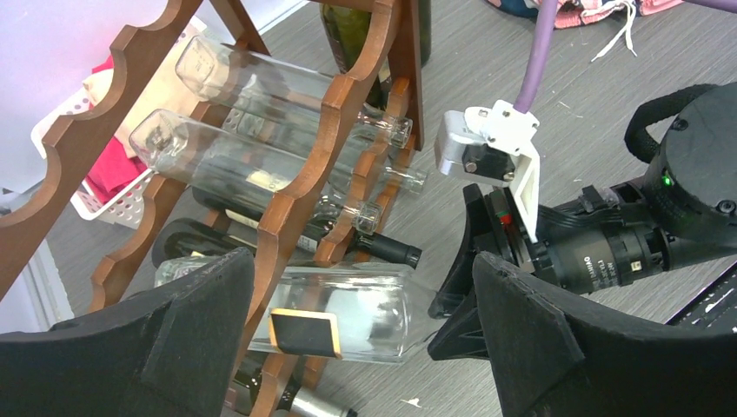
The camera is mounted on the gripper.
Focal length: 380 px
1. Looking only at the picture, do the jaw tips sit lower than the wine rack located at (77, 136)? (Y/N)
Y.
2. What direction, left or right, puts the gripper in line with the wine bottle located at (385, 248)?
Easy: right.
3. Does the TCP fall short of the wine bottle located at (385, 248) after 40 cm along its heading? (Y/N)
N.
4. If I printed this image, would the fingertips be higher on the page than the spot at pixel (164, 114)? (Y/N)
N.
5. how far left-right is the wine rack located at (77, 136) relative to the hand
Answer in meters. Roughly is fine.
About 0.23 m to the left.
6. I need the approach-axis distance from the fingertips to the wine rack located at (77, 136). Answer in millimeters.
The wine rack located at (77, 136): 156 mm.
